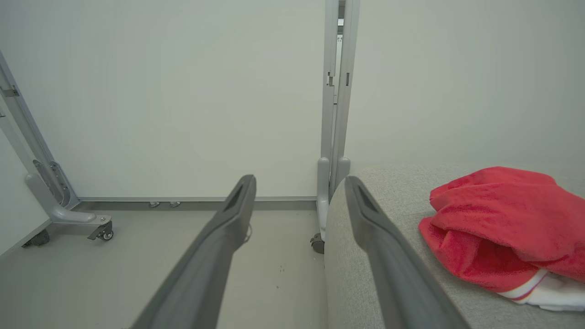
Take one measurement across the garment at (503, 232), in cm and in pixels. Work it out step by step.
Physical span ≈ 12.2 cm
Edge pixels: (499, 293), (508, 168)
Span in pixels = √((508 − 499)² + (293 − 168)²) = 125 px
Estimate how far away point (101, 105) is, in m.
0.683
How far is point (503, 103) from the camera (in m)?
0.637
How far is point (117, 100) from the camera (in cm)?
67.4
